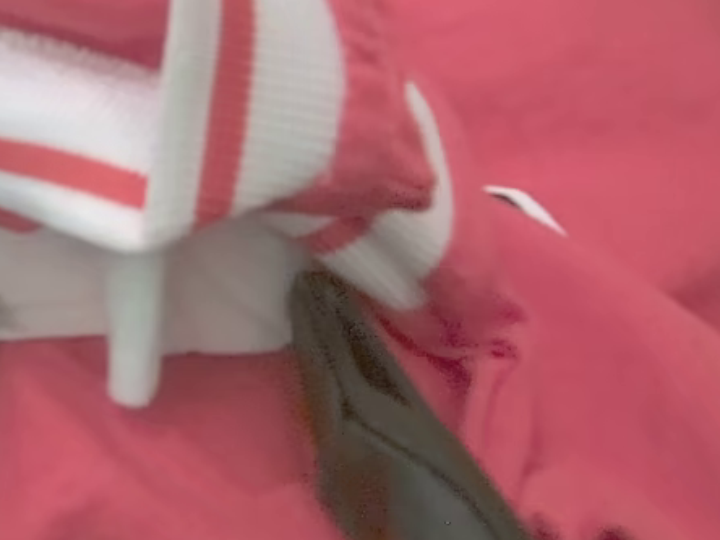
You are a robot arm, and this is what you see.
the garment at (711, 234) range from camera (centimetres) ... 13.7
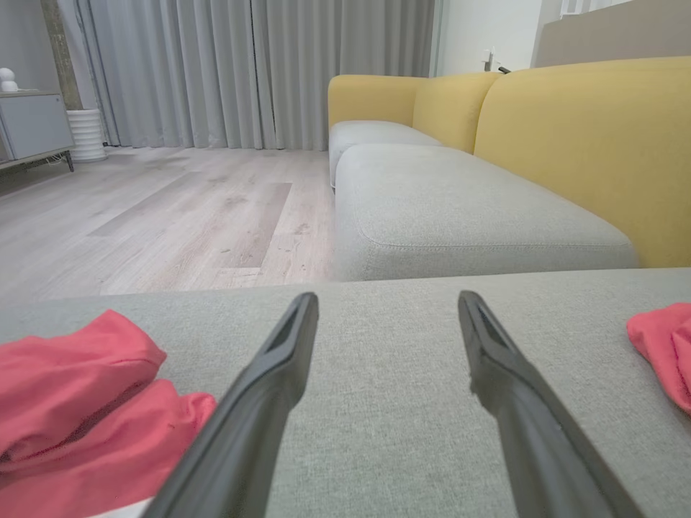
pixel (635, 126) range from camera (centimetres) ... 66.5
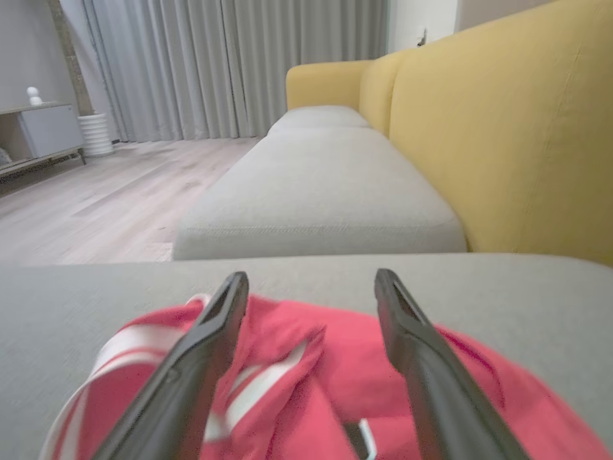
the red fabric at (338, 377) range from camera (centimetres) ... 17.2
